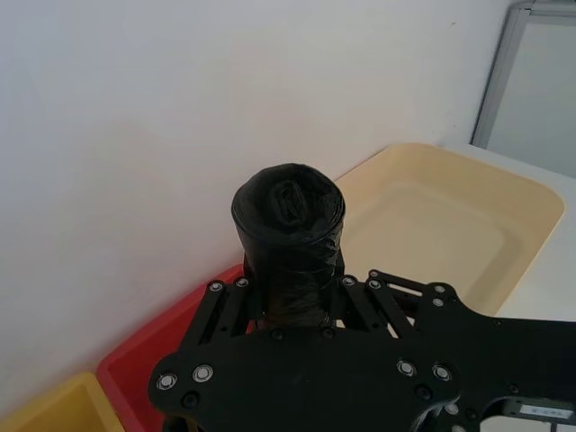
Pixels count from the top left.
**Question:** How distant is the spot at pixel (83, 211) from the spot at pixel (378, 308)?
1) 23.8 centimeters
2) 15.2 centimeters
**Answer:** 1

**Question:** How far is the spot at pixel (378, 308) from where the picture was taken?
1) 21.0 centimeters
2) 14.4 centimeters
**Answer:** 2

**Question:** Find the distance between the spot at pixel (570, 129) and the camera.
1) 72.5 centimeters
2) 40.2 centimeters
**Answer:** 1

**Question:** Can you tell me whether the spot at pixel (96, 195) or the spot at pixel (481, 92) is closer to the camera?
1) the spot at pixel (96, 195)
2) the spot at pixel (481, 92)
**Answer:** 1

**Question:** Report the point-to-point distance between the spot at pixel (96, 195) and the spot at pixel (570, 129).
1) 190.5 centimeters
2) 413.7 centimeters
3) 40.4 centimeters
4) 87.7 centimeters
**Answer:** 4

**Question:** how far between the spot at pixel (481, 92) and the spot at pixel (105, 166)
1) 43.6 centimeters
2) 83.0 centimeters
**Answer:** 2

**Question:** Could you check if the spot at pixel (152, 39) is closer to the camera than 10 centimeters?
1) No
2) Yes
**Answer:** 1

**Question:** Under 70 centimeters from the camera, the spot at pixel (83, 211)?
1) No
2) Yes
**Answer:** 2

